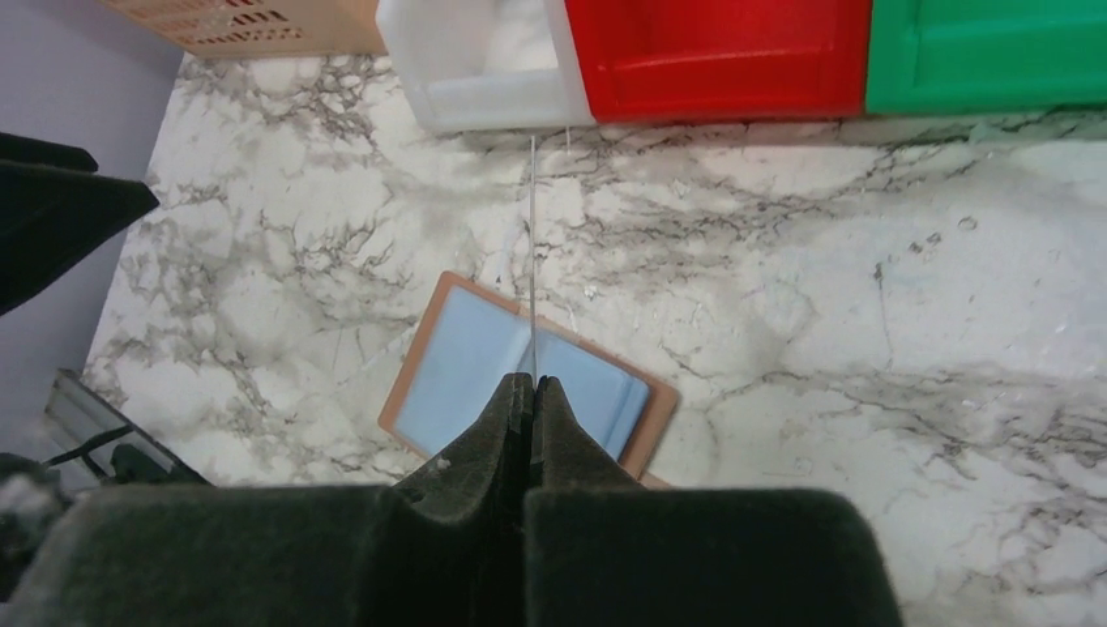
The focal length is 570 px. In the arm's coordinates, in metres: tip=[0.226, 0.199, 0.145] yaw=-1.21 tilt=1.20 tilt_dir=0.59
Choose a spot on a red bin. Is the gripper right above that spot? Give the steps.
Red bin: pixel (686, 59)
Spot straight below the gripper: (693, 422)
Gap right in the image ≈ 0.025 m
Gap up in the image ≈ 0.149 m
Image right, in the arm's axes = (cos(yaw), sin(yaw)) = (cos(-1.21), sin(-1.21)) = (0.353, -0.936)
Image up, in the arm's axes = (-sin(yaw), cos(yaw)) = (0.936, 0.353)
Move = gap right × image right + gap up × image up = 0.025 × (0.353, -0.936) + 0.149 × (0.936, 0.353) = (0.148, 0.029) m
New position = tip + move = (0.226, 0.199) + (0.148, 0.029) = (0.374, 0.228) m
Distance to move = √(0.148² + 0.029²) = 0.151 m
Lined up (within 0.02 m)? 0.151 ≥ 0.02, so no
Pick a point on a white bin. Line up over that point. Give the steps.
White bin: pixel (498, 81)
Spot straight below the gripper: (693, 422)
Gap right in the image ≈ -0.073 m
Gap up in the image ≈ 0.176 m
Image right, in the arm's axes = (cos(yaw), sin(yaw)) = (cos(-1.21), sin(-1.21)) = (0.353, -0.936)
Image up, in the arm's axes = (-sin(yaw), cos(yaw)) = (0.936, 0.353)
Move = gap right × image right + gap up × image up = -0.073 × (0.353, -0.936) + 0.176 × (0.936, 0.353) = (0.139, 0.130) m
New position = tip + move = (0.226, 0.199) + (0.139, 0.130) = (0.365, 0.329) m
Distance to move = √(0.139² + 0.130²) = 0.190 m
Lined up before moving (within 0.02 m)? 0.190 ≥ 0.02, so no
